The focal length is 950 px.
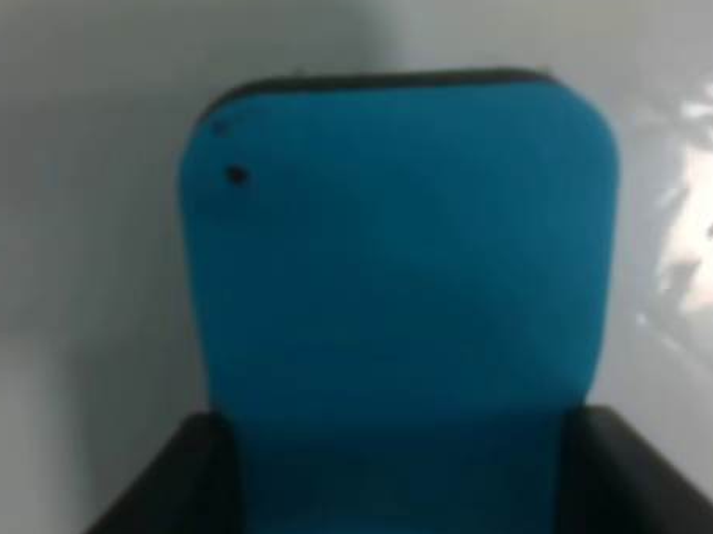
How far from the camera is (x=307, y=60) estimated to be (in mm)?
130

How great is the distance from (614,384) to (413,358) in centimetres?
5.1

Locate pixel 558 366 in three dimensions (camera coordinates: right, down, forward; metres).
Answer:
(0.024, 0.012, 0.115)

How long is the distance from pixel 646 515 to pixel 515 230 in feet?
0.11

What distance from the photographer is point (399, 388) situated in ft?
0.38

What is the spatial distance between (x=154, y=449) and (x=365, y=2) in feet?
0.23

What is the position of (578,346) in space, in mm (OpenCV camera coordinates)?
(27, 10, 115)

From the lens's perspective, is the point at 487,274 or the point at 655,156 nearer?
the point at 487,274

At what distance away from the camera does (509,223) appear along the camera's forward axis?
0.356 ft

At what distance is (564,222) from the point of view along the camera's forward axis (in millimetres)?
110

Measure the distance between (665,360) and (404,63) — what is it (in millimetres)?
63

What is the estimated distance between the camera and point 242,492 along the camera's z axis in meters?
0.12

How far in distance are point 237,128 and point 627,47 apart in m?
0.06

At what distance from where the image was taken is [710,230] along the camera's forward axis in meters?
0.15

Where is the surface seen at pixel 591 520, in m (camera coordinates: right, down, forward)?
(0.028, 0.030, 0.114)

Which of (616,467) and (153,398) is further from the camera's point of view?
(153,398)

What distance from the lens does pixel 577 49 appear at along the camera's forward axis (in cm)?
13.4

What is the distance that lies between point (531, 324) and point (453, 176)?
0.068ft

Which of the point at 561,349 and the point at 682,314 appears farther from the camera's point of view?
the point at 682,314

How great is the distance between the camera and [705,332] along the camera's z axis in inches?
5.93

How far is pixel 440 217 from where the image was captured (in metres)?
0.11
